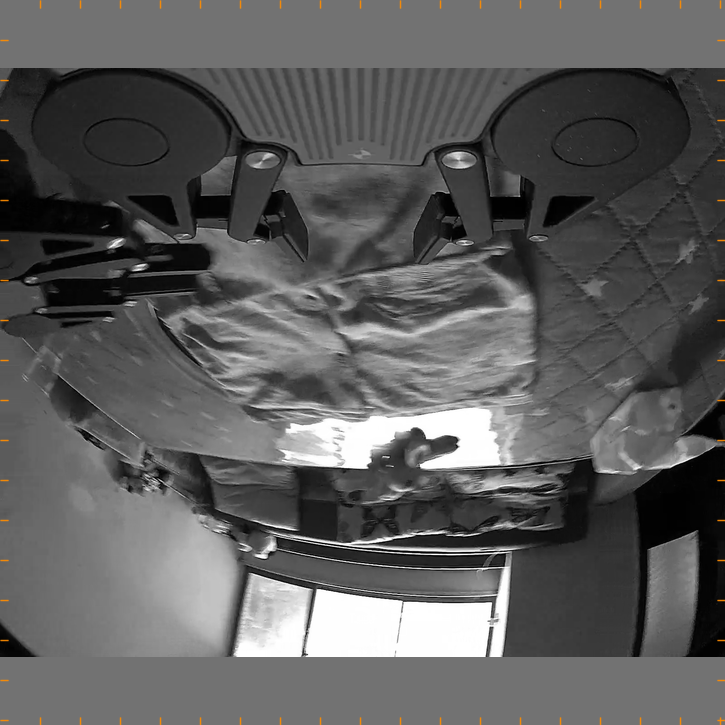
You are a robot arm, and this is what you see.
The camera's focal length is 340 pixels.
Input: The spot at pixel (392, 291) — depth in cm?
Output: 22.7
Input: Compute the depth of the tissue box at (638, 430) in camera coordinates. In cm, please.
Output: 25.9
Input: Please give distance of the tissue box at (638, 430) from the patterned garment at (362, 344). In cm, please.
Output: 31.2
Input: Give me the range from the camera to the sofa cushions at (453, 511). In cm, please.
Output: 141.7
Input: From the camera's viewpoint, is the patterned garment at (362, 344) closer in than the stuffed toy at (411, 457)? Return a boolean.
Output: True
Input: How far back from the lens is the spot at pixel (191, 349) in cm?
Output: 32.0
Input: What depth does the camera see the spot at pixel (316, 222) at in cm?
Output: 17.7
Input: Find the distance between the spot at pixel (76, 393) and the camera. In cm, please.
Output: 126.6
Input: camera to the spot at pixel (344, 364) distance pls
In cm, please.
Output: 30.1
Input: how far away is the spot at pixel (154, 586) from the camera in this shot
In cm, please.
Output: 143.0
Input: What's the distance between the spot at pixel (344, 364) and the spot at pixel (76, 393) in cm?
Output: 176.5
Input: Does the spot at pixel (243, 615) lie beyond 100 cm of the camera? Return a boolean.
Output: True
